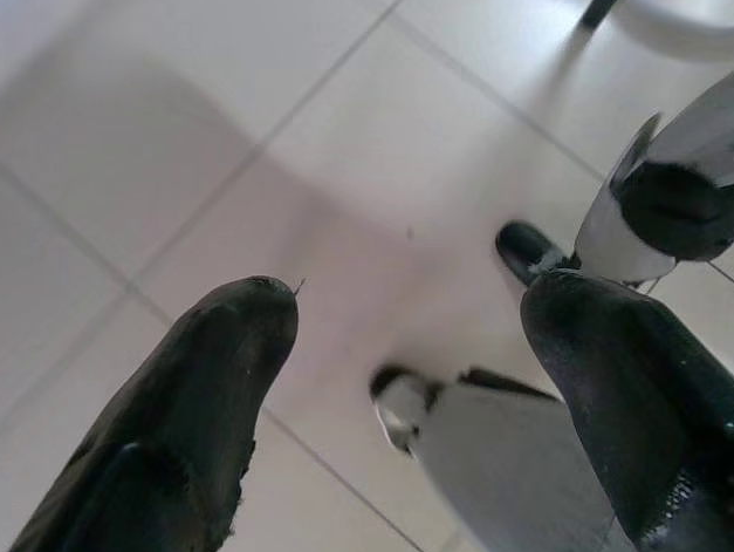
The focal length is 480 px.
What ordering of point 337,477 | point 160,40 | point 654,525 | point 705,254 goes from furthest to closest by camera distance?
point 160,40 > point 337,477 > point 705,254 > point 654,525

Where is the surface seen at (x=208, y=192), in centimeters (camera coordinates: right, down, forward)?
(-23.7, -12.5, 71.5)

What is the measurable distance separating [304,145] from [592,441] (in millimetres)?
682

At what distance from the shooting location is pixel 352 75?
72.2 centimetres

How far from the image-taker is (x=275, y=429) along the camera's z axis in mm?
656

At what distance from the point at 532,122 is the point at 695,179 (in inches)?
17.48

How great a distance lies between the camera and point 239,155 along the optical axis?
0.721m

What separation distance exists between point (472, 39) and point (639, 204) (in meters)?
0.503

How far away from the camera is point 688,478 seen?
5.8cm

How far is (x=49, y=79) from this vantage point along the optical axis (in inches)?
34.48

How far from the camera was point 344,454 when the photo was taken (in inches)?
25.58

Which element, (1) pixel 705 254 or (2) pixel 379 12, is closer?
(1) pixel 705 254

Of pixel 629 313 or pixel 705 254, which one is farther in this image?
pixel 705 254

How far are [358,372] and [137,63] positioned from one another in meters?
0.674

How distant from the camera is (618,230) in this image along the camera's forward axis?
0.370 m

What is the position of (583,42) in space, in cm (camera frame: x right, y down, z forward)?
(33.5, -36.1, 72.6)

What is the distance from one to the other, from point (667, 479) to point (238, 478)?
0.204 ft

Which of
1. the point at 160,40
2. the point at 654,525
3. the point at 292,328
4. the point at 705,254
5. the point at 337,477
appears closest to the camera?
the point at 654,525

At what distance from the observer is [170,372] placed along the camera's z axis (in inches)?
2.55

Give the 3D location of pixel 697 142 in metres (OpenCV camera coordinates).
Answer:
(0.204, -0.083, 0.289)

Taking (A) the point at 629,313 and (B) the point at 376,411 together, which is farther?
(B) the point at 376,411

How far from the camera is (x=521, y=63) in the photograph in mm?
721

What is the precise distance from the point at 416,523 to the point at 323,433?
0.564ft
